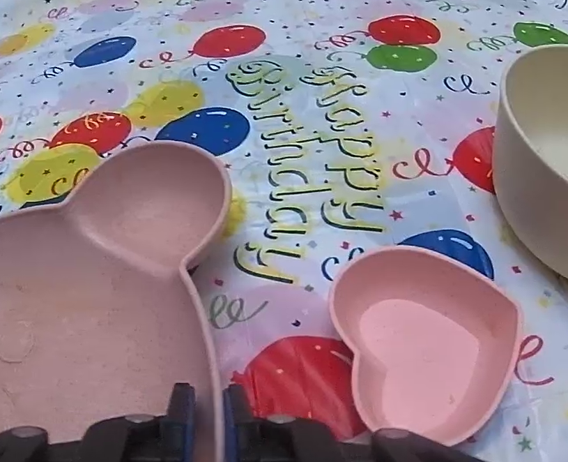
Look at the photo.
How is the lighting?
The lighting is soft and even, without harsh shadows.
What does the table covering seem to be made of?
It seems to be made of thin, shiny plastic.
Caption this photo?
Pink dishes and a cream container sit on a festive balloon-print tablecloth in front of a gripper.
how about the heart dish at pixel column 425, row 340, is it farther than 12 centimetres from the camera
(Y/N)
Y
